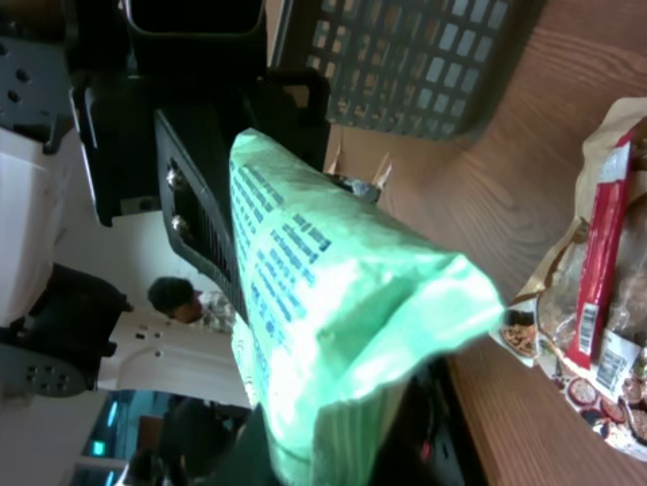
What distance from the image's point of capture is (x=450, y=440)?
43.4 cm

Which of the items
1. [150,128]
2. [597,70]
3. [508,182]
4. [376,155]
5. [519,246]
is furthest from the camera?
[376,155]

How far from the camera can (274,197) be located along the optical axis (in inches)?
3.40

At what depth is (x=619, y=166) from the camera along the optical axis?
0.920 feet

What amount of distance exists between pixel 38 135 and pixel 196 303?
1.94 m

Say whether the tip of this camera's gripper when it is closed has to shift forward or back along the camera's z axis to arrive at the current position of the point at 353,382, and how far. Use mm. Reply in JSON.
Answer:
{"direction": "back", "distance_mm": 40}

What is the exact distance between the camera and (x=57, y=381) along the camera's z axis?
1.211 feet

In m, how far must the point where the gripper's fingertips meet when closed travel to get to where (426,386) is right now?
0.43

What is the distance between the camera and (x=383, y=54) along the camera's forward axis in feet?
1.58

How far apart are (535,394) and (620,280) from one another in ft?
0.47

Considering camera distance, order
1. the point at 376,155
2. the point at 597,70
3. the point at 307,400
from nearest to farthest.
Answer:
1. the point at 307,400
2. the point at 597,70
3. the point at 376,155

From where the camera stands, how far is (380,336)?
5.5cm

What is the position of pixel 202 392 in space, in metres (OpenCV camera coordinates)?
(-0.112, 0.138, 0.409)

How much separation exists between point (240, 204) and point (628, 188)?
0.28 meters

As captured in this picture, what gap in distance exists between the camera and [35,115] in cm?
23.3

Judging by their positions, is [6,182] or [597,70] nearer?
[6,182]

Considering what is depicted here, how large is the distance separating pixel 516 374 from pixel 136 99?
0.38 m

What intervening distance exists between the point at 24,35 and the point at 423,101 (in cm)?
41.3

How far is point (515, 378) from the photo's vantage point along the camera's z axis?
396 mm

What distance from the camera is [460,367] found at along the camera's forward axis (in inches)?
19.26

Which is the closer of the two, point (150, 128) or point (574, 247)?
point (150, 128)

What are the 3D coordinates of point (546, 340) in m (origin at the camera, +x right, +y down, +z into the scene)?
(0.169, 0.074, 0.326)

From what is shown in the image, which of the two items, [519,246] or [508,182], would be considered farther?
[508,182]

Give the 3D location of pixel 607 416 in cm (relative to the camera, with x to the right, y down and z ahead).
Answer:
(18.1, 11.0, 27.2)

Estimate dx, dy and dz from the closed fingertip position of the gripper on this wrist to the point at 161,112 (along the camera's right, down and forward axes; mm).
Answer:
(-57, -78, 53)

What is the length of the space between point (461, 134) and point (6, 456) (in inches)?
202.73

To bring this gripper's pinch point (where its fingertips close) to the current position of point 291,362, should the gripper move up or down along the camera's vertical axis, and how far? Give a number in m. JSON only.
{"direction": "up", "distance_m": 0.018}
